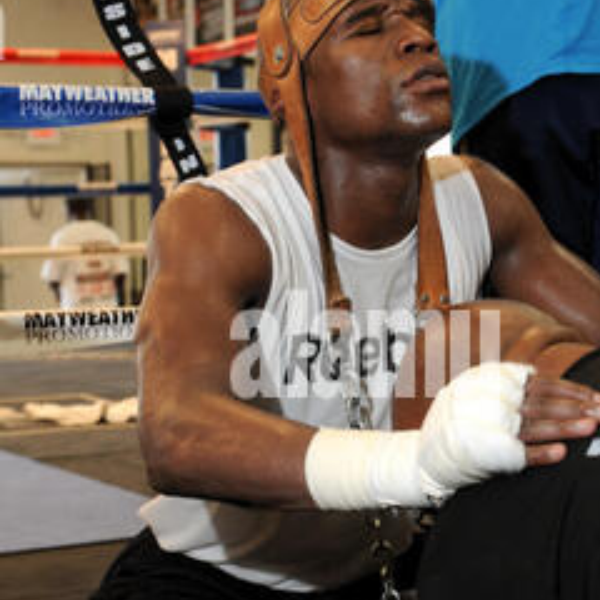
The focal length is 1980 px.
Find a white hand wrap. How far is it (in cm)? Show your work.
Pixel: (428, 448)
Edges: (311, 493), (521, 406)
Size in the image = √((521 − 311)² + (493 − 406)²) = 227 px
True size ≈ 17.4 cm
Distance from the camera = focal length × true size / size in the image = 1980 × 17.4 / 227 = 151.8 cm
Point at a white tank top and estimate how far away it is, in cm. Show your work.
Pixel: (311, 371)
Edges: (251, 581), (456, 161)
Size in the image = √((456 − 251)² + (581 − 161)²) = 467 px
True size ≈ 45.5 cm
Distance from the camera = focal length × true size / size in the image = 1980 × 45.5 / 467 = 192.9 cm
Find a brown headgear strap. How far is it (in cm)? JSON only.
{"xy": [288, 78], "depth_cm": 194.7}
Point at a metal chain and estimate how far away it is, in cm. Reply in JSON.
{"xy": [376, 528], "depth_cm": 177.8}
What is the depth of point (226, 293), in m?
1.83
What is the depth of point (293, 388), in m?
1.91
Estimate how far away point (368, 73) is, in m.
1.90
